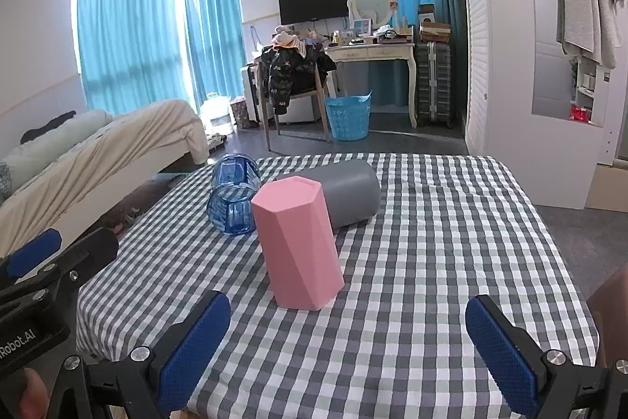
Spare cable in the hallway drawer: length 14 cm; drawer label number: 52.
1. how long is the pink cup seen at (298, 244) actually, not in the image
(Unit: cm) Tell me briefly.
I make the pink cup seen at (298, 244) about 10.9 cm.
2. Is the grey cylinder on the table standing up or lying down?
The grey cylinder is lying on its side.
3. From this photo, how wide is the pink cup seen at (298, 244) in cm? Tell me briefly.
Best guess: 5.5 cm.
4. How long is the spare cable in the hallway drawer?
The spare cable is 14 cm long.
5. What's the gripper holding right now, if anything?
nothing, jaws are empty
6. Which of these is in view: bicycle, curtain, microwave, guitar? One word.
Curtain
